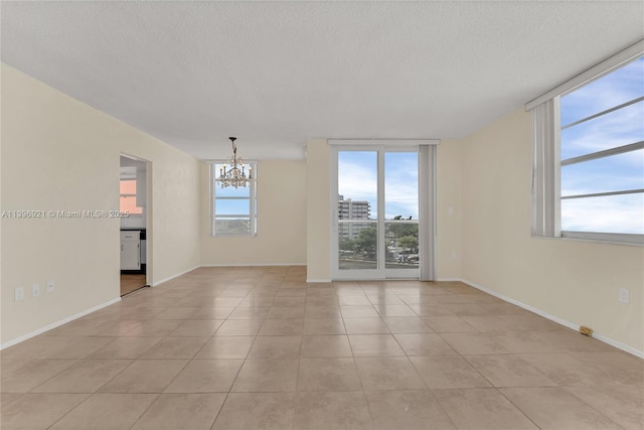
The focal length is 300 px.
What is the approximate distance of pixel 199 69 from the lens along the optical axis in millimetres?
2910

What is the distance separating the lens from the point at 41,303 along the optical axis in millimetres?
3129

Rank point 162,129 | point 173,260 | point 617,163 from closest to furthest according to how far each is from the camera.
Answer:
point 617,163
point 162,129
point 173,260

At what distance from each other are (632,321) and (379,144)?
4067 mm

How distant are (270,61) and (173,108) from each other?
183 centimetres

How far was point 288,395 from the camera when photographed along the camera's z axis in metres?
2.01

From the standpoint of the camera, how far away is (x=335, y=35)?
237 centimetres

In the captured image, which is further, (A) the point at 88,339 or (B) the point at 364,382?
(A) the point at 88,339

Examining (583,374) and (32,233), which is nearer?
(583,374)

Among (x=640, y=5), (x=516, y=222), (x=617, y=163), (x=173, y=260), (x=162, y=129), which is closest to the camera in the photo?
(x=640, y=5)

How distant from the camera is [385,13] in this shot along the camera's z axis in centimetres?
213

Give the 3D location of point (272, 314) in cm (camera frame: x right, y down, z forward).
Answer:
(-61, 122, 372)

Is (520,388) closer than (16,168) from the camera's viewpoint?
Yes

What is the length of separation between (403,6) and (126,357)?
345 centimetres

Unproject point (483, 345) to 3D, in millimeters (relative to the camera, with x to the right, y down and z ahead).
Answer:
(1470, 1191, 2775)

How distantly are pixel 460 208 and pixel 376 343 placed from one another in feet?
12.2

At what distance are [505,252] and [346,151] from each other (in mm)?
3073

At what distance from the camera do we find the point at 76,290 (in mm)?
3602

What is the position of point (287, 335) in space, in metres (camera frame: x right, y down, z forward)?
(-0.35, 1.20, 3.03)

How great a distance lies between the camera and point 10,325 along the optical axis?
9.23ft

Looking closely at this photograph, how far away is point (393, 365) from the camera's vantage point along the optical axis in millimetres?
2416

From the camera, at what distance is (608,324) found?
2.81m

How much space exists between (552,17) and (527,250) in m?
2.69
